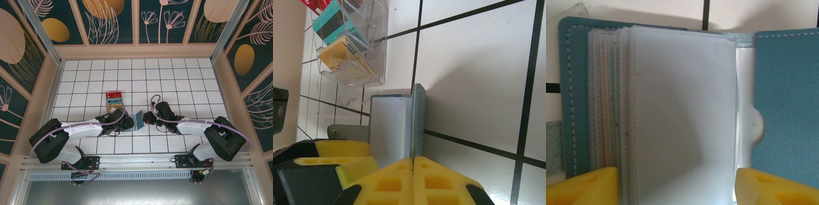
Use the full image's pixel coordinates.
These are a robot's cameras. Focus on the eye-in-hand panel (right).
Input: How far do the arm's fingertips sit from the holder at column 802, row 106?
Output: 0.071m
